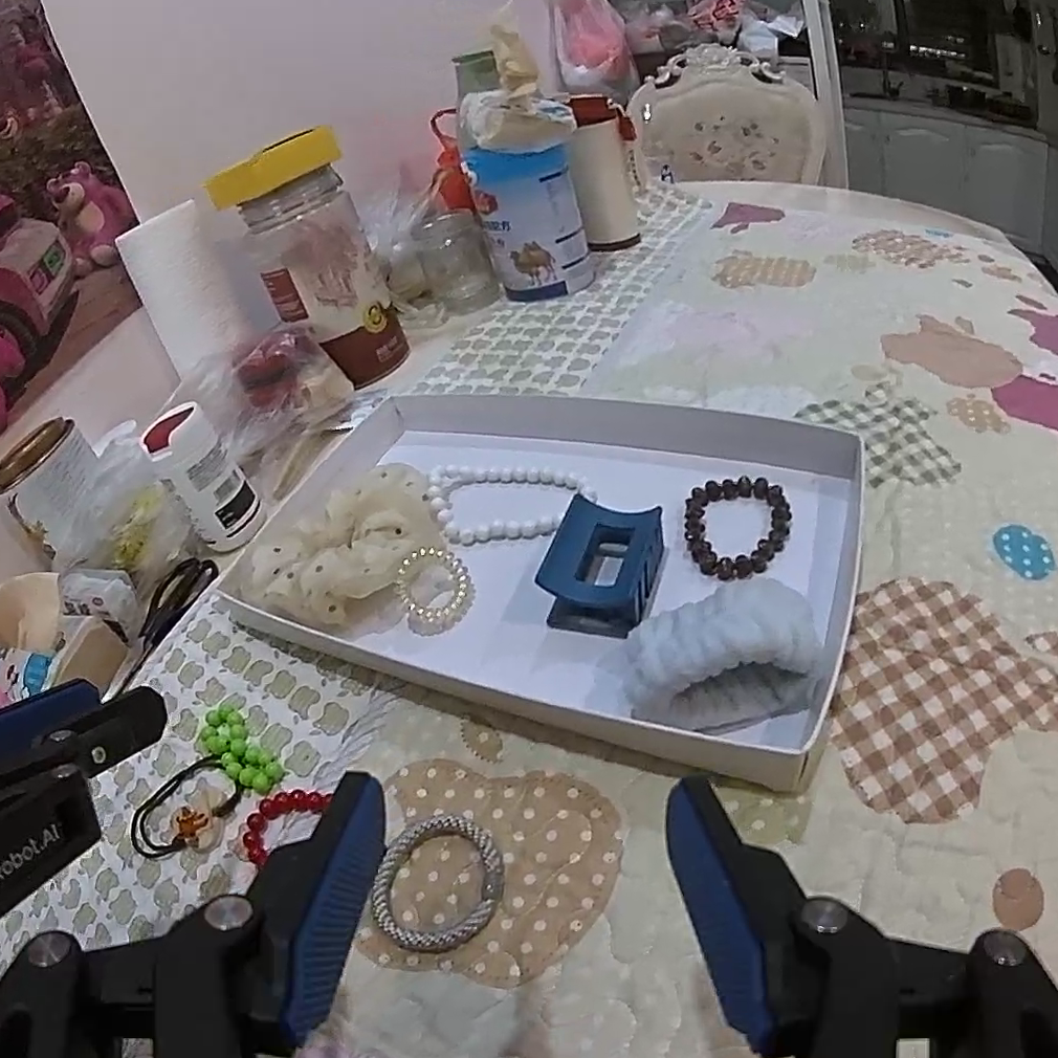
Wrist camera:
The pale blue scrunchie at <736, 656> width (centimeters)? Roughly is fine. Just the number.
5
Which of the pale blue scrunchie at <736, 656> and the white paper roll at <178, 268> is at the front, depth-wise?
pale blue scrunchie
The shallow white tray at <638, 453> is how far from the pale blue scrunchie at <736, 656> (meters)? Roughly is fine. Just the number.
0.20
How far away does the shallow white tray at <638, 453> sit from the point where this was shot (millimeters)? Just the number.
393
